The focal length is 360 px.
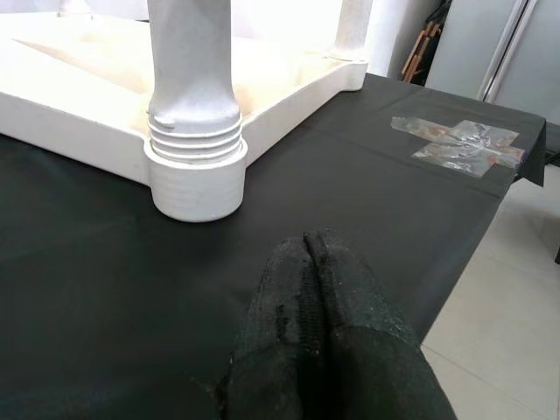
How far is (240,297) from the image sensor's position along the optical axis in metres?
0.190

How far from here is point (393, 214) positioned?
0.893 ft

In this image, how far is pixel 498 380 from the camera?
0.913m

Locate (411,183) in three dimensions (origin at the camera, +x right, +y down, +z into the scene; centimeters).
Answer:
(11.5, -2.3, 31.7)

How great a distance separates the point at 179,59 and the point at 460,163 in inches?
11.57

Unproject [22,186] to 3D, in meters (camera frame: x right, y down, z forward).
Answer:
(-0.191, -0.017, 0.260)

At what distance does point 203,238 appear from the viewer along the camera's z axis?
22.7cm

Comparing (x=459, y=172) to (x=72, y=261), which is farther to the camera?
(x=459, y=172)

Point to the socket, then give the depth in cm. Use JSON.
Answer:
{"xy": [193, 176], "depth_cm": 21.6}

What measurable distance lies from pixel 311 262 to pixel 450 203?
0.837 feet

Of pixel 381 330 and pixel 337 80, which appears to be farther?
pixel 337 80

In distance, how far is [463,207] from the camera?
0.947 ft

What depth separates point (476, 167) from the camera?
1.165ft

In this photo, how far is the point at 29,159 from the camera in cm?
28.9

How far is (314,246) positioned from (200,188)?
0.154 metres

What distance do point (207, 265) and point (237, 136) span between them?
8.2 cm

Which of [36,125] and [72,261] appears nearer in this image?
[72,261]

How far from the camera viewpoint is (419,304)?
0.200m
